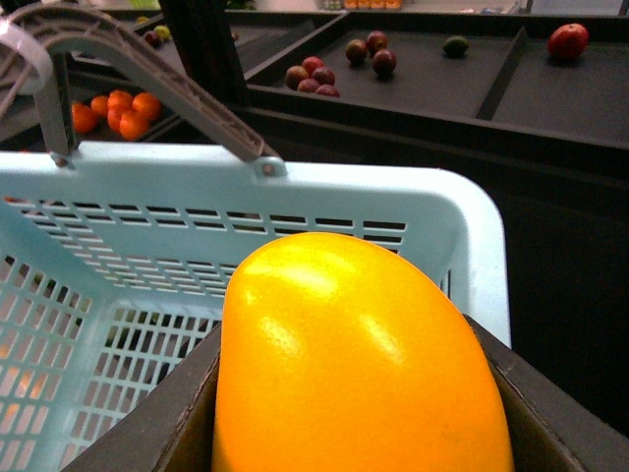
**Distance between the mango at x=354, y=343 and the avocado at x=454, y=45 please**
135.5 cm

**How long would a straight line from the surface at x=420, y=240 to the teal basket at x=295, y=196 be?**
7.9 cm

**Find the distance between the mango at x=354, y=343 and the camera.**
6.7 cm

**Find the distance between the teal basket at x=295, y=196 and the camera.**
23.3 cm

